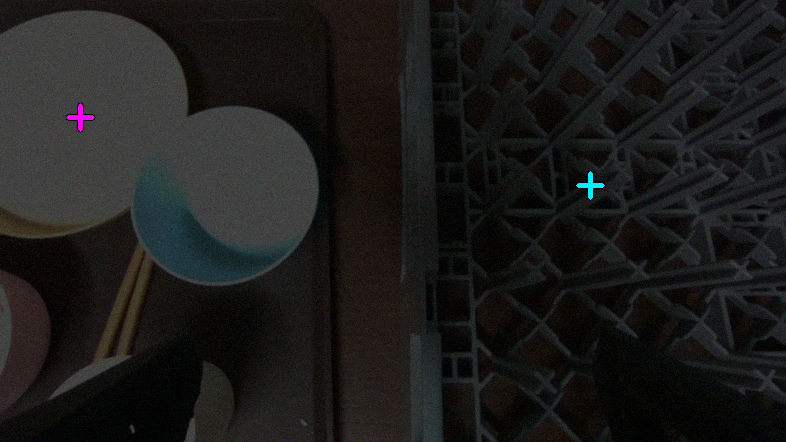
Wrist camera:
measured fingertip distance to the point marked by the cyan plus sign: 8 in
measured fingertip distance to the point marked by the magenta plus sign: 14 in
